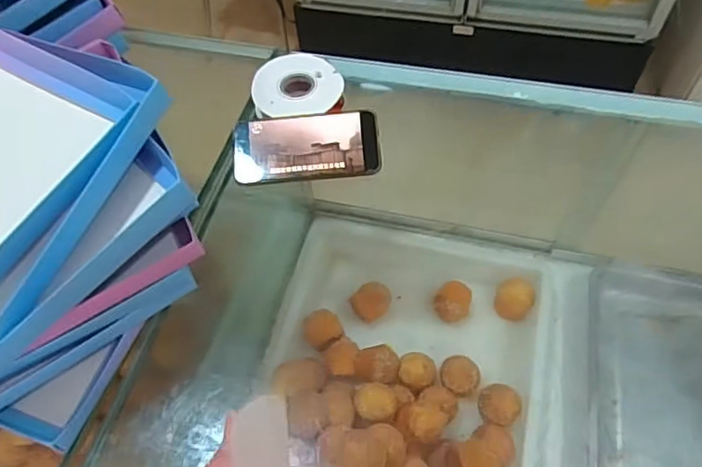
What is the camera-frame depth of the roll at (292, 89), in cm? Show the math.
Edge pixels: (250, 85), (345, 85)
Physical span parallel to the image plane: about 11.3 cm
Span in the image = 345 - 250 = 95 px
Focal length: about 550 px
Depth = focal length * physical span / span in the image = 550 * 11.3 / 95 = 65.4 cm
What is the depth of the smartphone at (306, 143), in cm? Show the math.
Edge pixels: (233, 153), (379, 142)
Physical span parallel to the image plane: about 16.3 cm
Span in the image = sqrt((379 - 233)^2 + (153 - 142)^2) = 146 px
Depth = focal length * physical span / span in the image = 550 * 16.3 / 146 = 61.4 cm
